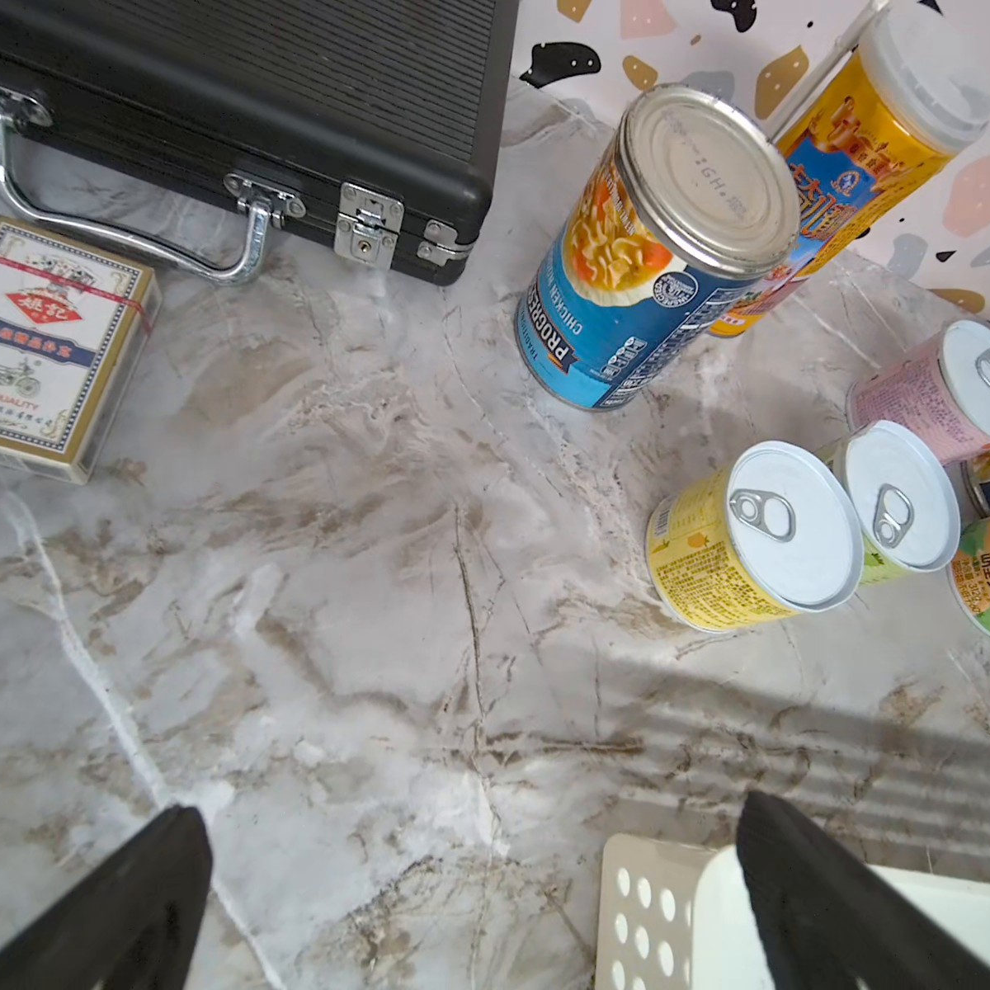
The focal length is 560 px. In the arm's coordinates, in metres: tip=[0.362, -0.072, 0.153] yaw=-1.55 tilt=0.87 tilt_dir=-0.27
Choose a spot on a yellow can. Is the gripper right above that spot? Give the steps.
Yellow can: pixel (746, 539)
Spot straight below the gripper: (361, 776)
Gap right in the image ≈ 0.150 m
Gap up in the image ≈ 0.087 m
Image right, in the arm's axes = (cos(yaw), sin(yaw)) = (cos(-1.55), sin(-1.55)) = (0.021, -1.000)
Image up, in the arm's axes = (-sin(yaw), cos(yaw)) = (1.000, 0.021)
Move = gap right · image right + gap up · image up = 0.150 · (0.021, -1.000) + 0.087 · (1.000, 0.021) = (0.090, -0.148) m
Goal = tip + move = (0.362, -0.072) + (0.090, -0.148) = (0.452, -0.220) m
Distance to move = √(0.090² + (-0.148)²) = 0.173 m
Lined up (within 0.02 m)? 0.173 ≥ 0.02, so no
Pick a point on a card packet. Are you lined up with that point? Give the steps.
Card packet: pixel (25, 342)
Spot straight below the gripper: (361, 776)
Gap right in the image ≈ -0.139 m
Gap up in the image ≈ 0.146 m
Image right, in the arm's axes = (cos(yaw), sin(yaw)) = (cos(-1.55), sin(-1.55)) = (0.021, -1.000)
Image up, in the arm's axes = (-sin(yaw), cos(yaw)) = (1.000, 0.021)
Move = gap right · image right + gap up · image up = -0.139 · (0.021, -1.000) + 0.146 · (1.000, 0.021) = (0.143, 0.142) m
Goal = tip + move = (0.362, -0.072) + (0.143, 0.142) = (0.505, 0.070) m
Distance to move = √(0.143² + 0.142²) = 0.202 m
Lined up (within 0.02 m)? 0.202 ≥ 0.02, so no
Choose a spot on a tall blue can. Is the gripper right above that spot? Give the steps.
Tall blue can: pixel (660, 256)
Spot straight below the gripper: (361, 776)
Gap right in the image ≈ 0.090 m
Gap up in the image ≈ 0.176 m
Image right, in the arm's axes = (cos(yaw), sin(yaw)) = (cos(-1.55), sin(-1.55)) = (0.021, -1.000)
Image up, in the arm's axes = (-sin(yaw), cos(yaw)) = (1.000, 0.021)
Move = gap right · image right + gap up · image up = 0.090 · (0.021, -1.000) + 0.176 · (1.000, 0.021) = (0.178, -0.086) m
Goal = tip + move = (0.362, -0.072) + (0.178, -0.086) = (0.540, -0.158) m
Distance to move = √(0.178² + (-0.086)²) = 0.198 m
Lined up (within 0.02 m)? 0.198 ≥ 0.02, so no
